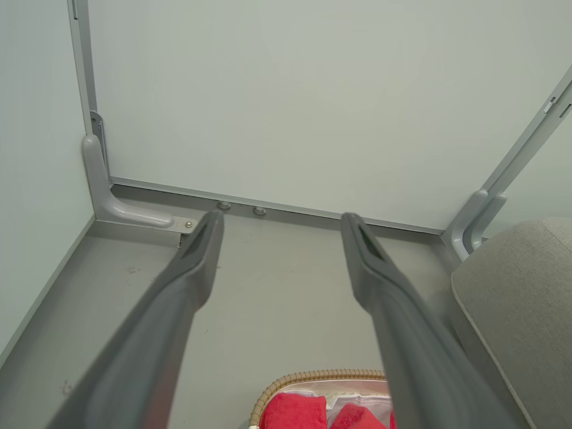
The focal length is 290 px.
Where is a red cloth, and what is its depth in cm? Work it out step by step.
Location: (295, 412)
Edges: (264, 411), (325, 411)
Span in pixels = 325 - 264 = 61 px
Real span ≈ 7.5 cm
Distance from the camera = focal length · real span / span in pixels = 290 · 7.5 / 61 = 35.7 cm
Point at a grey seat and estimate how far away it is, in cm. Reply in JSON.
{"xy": [552, 314], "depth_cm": 42.3}
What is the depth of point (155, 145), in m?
0.65
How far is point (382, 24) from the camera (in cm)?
52.2
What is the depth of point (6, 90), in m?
0.30
